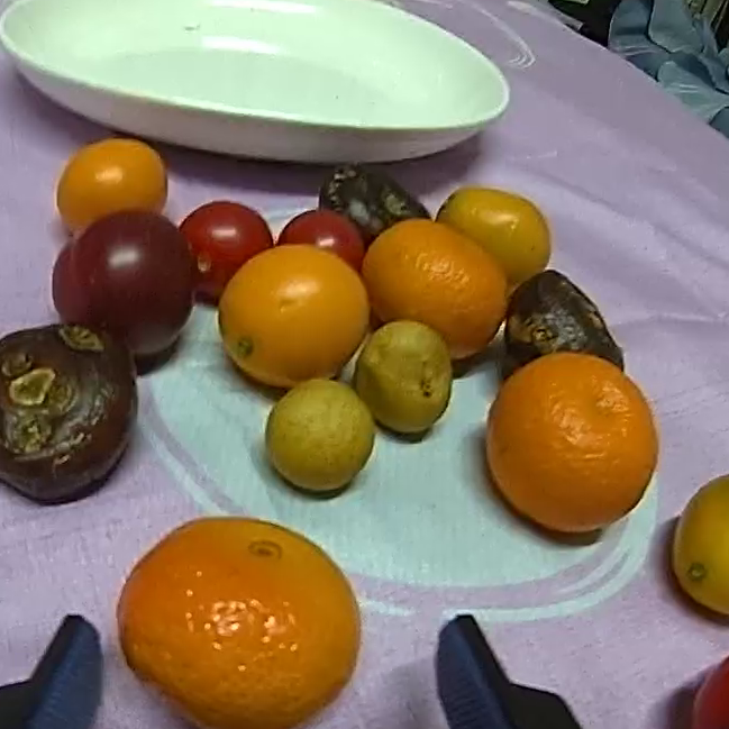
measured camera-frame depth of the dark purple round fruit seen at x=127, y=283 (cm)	16
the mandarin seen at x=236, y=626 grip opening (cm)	4
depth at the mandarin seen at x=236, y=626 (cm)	11
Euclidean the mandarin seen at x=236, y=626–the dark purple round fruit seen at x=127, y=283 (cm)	9
